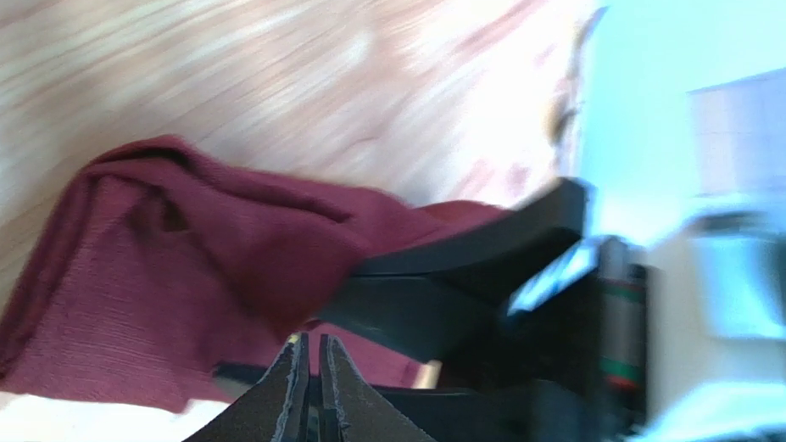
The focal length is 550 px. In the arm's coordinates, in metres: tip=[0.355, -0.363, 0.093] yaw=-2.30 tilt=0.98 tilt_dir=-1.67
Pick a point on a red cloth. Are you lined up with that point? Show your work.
Red cloth: pixel (193, 256)
Spot straight below the gripper: (160, 285)
Offset right in the image: about 0.015 m
Offset up in the image: about 0.008 m
Image right, in the arm's axes = (cos(yaw), sin(yaw)) = (cos(-2.30), sin(-2.30)) = (-0.666, -0.746)
Image up, in the arm's axes = (-sin(yaw), cos(yaw)) = (0.746, -0.666)
Move = offset right * image right + offset up * image up = 0.015 * (-0.666, -0.746) + 0.008 * (0.746, -0.666) = (-0.004, -0.017) m
New position = tip + move = (0.355, -0.363) + (-0.004, -0.017) = (0.351, -0.380) m
Length of the move = sqrt((-0.004)^2 + (-0.017)^2) = 0.017 m
Lined up (within 0.02 m)? 0.017 < 0.02, so yes
